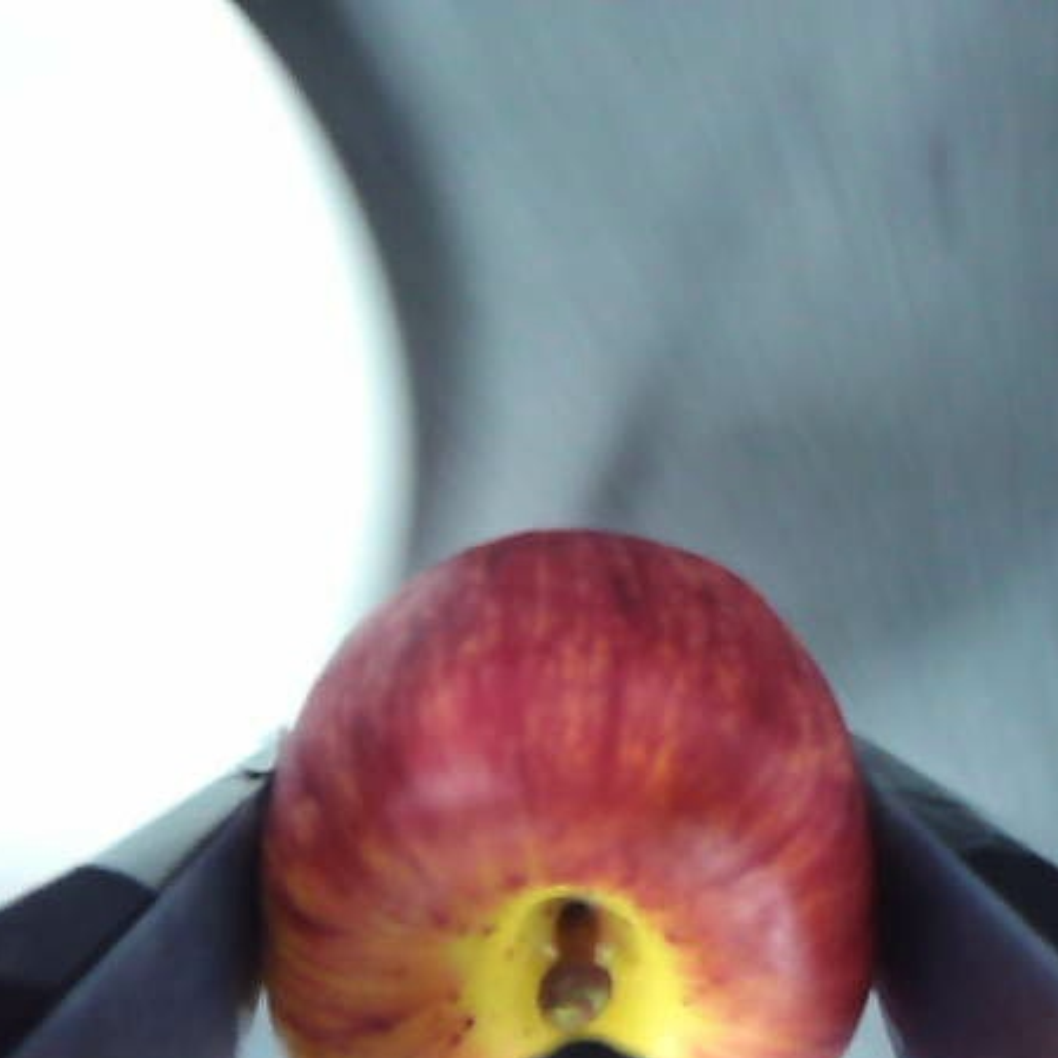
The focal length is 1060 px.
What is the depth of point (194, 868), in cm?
9.7
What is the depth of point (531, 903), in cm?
9.9
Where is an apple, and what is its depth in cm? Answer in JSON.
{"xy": [569, 795], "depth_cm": 9.4}
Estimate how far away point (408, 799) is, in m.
0.095
